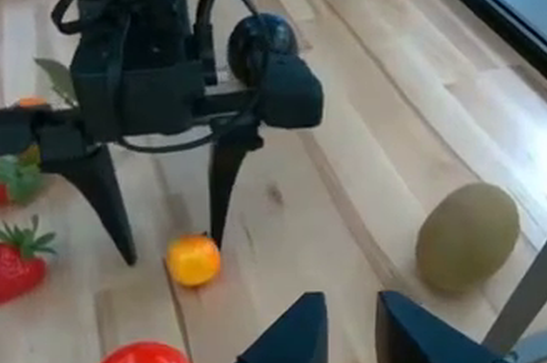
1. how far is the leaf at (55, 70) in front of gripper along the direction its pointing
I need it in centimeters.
about 29.5 cm
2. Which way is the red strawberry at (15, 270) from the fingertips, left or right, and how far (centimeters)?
17.3 cm left
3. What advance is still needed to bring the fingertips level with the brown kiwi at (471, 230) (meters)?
about 0.190 m
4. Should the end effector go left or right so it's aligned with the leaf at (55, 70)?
left
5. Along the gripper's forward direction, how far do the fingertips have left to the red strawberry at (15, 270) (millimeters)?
about 175 mm
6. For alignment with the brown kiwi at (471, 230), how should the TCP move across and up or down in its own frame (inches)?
3.1 in right, then 2.1 in down
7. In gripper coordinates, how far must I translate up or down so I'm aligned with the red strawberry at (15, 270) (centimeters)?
7.1 cm down
